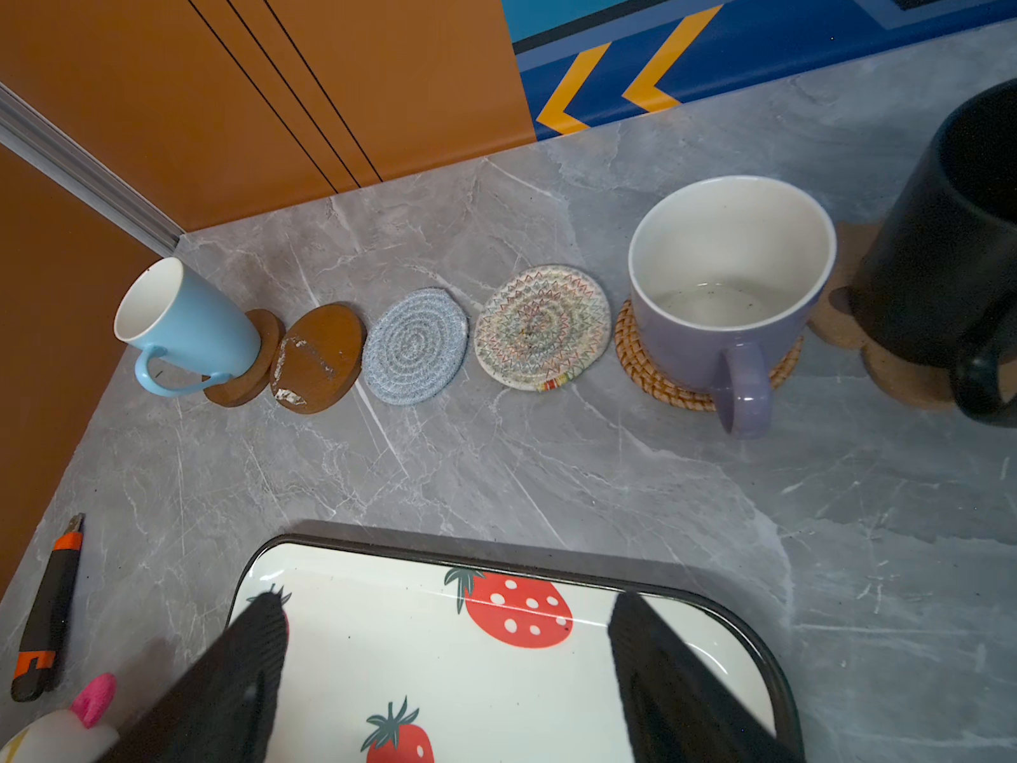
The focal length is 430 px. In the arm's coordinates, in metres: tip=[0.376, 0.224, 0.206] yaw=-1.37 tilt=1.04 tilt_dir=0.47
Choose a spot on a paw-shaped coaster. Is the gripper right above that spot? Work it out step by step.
Paw-shaped coaster: at (900, 377)
Spot straight below the gripper: (586, 620)
Offset right in the picture ~ 0.183 m
Offset up in the picture ~ 0.106 m
Picture right, in the arm's axes = (cos(yaw), sin(yaw)) = (cos(-1.37), sin(-1.37)) = (0.199, -0.980)
Picture up, in the arm's axes = (-sin(yaw), cos(yaw)) = (0.980, 0.199)
Move = offset right * picture right + offset up * picture up = 0.183 * (0.199, -0.980) + 0.106 * (0.980, 0.199) = (0.140, -0.158) m
New position = tip + move = (0.376, 0.224) + (0.140, -0.158) = (0.516, 0.066) m
Length of the move = sqrt(0.140**2 + (-0.158)**2) = 0.211 m
Lined up (within 0.02 m)? 0.211 >= 0.02, so no
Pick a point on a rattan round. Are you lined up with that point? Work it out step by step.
Rattan round: at (649, 377)
Spot straight below the gripper: (586, 620)
Offset right in the picture ~ 0.062 m
Offset up in the picture ~ 0.133 m
Picture right, in the arm's axes = (cos(yaw), sin(yaw)) = (cos(-1.37), sin(-1.37)) = (0.199, -0.980)
Picture up, in the arm's axes = (-sin(yaw), cos(yaw)) = (0.980, 0.199)
Move = offset right * picture right + offset up * picture up = 0.062 * (0.199, -0.980) + 0.133 * (0.980, 0.199) = (0.143, -0.034) m
New position = tip + move = (0.376, 0.224) + (0.143, -0.034) = (0.519, 0.190) m
Length of the move = sqrt(0.143**2 + (-0.034)**2) = 0.147 m
Lined up (within 0.02 m)? 0.147 >= 0.02, so no
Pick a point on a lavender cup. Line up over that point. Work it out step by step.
Lavender cup: at (729, 297)
Spot straight below the gripper: (586, 620)
Offset right in the picture ~ 0.118 m
Offset up in the picture ~ 0.171 m
Picture right, in the arm's axes = (cos(yaw), sin(yaw)) = (cos(-1.37), sin(-1.37)) = (0.199, -0.980)
Picture up, in the arm's axes = (-sin(yaw), cos(yaw)) = (0.980, 0.199)
Move = offset right * picture right + offset up * picture up = 0.118 * (0.199, -0.980) + 0.171 * (0.980, 0.199) = (0.191, -0.082) m
New position = tip + move = (0.376, 0.224) + (0.191, -0.082) = (0.567, 0.142) m
Length of the move = sqrt(0.191**2 + (-0.082)**2) = 0.208 m
Already lined up (within 0.02 m)? 0.208 >= 0.02, so no
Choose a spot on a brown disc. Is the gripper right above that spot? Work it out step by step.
Brown disc: at (253, 369)
Spot straight below the gripper: (586, 620)
Offset right in the picture ~ -0.304 m
Offset up in the picture ~ 0.218 m
Picture right, in the arm's axes = (cos(yaw), sin(yaw)) = (cos(-1.37), sin(-1.37)) = (0.199, -0.980)
Picture up, in the arm's axes = (-sin(yaw), cos(yaw)) = (0.980, 0.199)
Move = offset right * picture right + offset up * picture up = -0.304 * (0.199, -0.980) + 0.218 * (0.980, 0.199) = (0.153, 0.341) m
New position = tip + move = (0.376, 0.224) + (0.153, 0.341) = (0.529, 0.565) m
Length of the move = sqrt(0.153**2 + 0.341**2) = 0.374 m
Lined up (within 0.02 m)? 0.374 >= 0.02, so no
